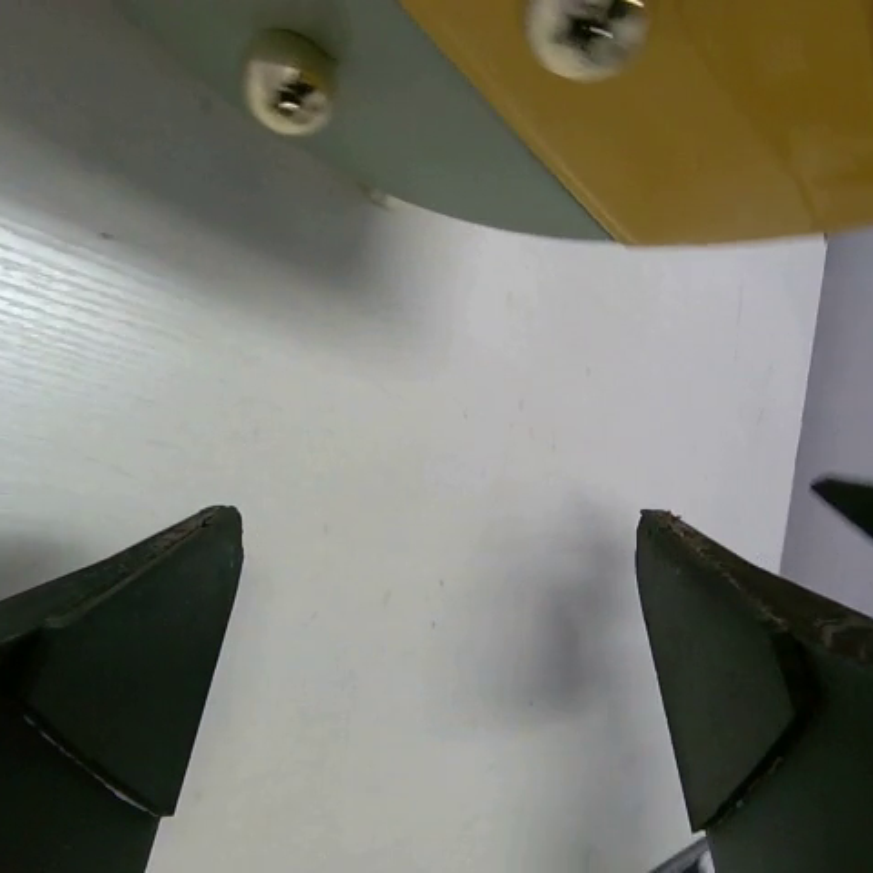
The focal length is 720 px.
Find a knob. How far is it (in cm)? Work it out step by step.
Location: (290, 82)
Opposite edges: (242, 81), (333, 81)
Size in pixels = 333 - 242 = 91 px
Actual size: about 2.1 cm
Distance = focal length * actual size / size in pixels = 720 * 2.1 / 91 = 16.6 cm
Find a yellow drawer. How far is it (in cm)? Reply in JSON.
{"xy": [712, 128], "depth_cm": 15.3}
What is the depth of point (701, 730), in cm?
10.8
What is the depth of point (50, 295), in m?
0.189
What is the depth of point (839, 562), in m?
0.809
